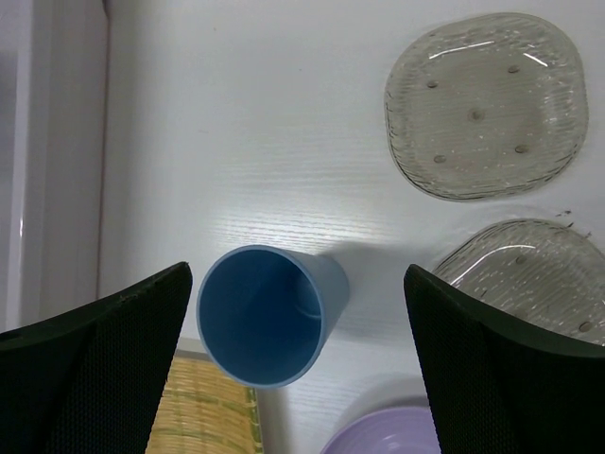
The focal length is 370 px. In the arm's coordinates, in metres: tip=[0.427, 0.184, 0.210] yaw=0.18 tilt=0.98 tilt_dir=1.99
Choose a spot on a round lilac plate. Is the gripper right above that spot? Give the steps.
Round lilac plate: pixel (393, 430)
Where the gripper would land: (377, 259)
Error right in the image ~ 0.013 m
Error up in the image ~ -0.144 m
Image right, in the arm's axes = (cos(yaw), sin(yaw)) = (cos(0.18), sin(0.18)) = (0.984, 0.179)
Image up, in the arm's axes = (-sin(yaw), cos(yaw)) = (-0.179, 0.984)
Move = error right * image right + error up * image up = 0.013 * (0.984, 0.179) + (-0.144) * (-0.179, 0.984) = (0.039, -0.139) m
Goal = tip + move = (0.427, 0.184) + (0.039, -0.139) = (0.466, 0.045) m
Distance to move = sqrt(0.039**2 + (-0.139)**2) = 0.144 m
Lined up (within 0.02 m)? 0.144 >= 0.02, so no
